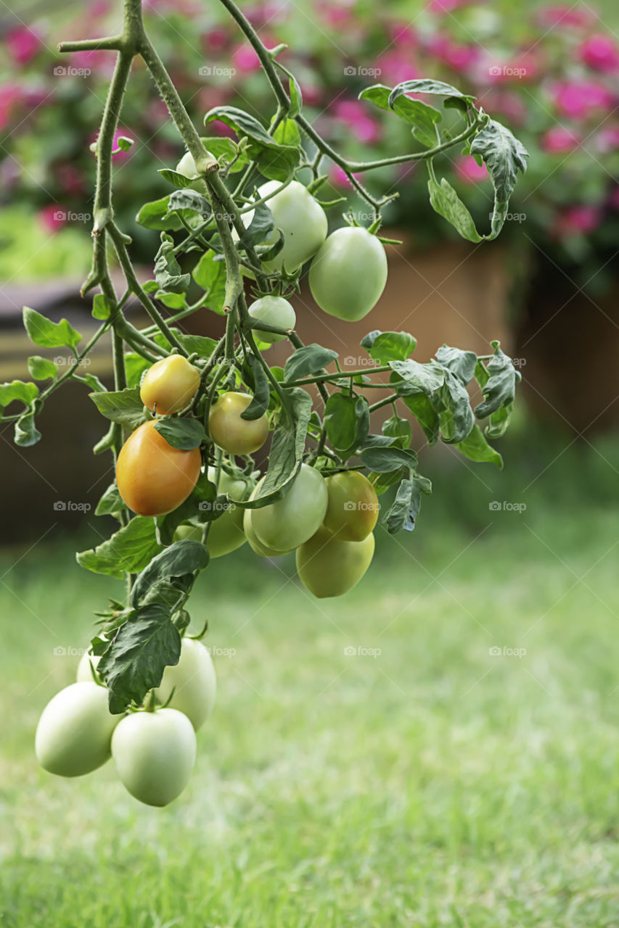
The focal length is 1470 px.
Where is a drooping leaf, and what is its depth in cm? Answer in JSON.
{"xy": [139, 656], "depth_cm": 82.2}
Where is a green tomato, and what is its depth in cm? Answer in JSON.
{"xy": [154, 755], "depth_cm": 90.7}
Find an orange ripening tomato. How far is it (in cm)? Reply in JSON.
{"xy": [155, 473], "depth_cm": 81.5}
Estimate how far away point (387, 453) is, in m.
0.857
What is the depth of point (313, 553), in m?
0.910
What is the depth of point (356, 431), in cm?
86.4
